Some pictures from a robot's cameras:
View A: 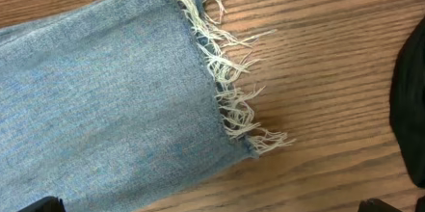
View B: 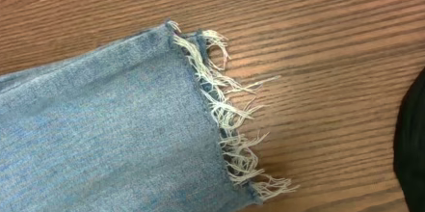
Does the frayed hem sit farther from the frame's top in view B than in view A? yes
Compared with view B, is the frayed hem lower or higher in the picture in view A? higher
